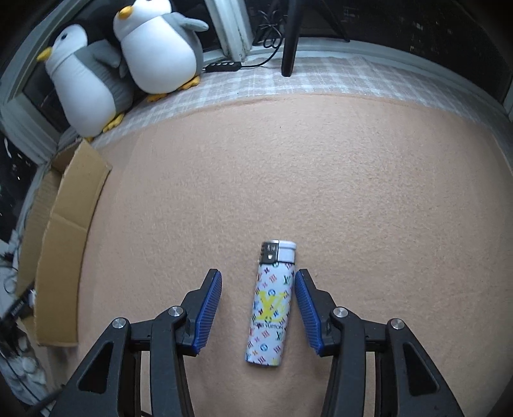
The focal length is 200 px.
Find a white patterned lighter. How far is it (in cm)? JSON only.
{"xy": [271, 308], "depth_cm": 10.8}
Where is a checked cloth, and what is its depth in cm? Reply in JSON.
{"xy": [321, 77], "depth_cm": 21.2}
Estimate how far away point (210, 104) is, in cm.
22.2
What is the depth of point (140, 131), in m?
0.234
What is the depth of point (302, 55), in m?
0.249
